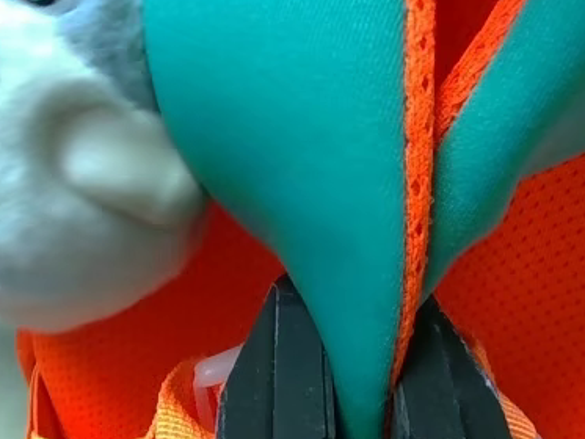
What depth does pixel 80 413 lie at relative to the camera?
0.159 meters

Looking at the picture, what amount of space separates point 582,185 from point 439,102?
2.59 inches

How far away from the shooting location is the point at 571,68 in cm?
7.5

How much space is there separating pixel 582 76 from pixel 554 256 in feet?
0.237

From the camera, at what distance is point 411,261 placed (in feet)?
0.273

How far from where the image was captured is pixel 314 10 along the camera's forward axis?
0.244ft

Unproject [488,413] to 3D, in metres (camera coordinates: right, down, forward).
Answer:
(0.027, 0.026, 0.082)

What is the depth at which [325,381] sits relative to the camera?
88mm

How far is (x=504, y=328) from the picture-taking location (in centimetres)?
14.5

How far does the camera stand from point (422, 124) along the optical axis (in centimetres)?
7.7

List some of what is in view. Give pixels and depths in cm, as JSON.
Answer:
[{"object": "teal strap", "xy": [286, 107], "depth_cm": 7.9}]

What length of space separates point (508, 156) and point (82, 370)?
0.121 meters

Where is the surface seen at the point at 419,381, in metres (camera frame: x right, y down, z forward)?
(0.018, 0.024, 0.087)

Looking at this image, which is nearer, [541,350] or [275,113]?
[275,113]

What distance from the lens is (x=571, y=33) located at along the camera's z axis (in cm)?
7.3

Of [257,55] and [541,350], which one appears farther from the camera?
[541,350]
